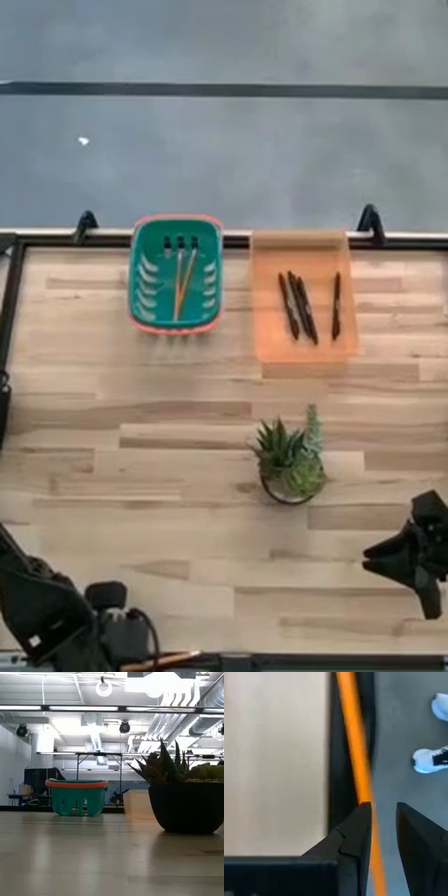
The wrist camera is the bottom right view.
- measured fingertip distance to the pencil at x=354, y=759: 4 cm
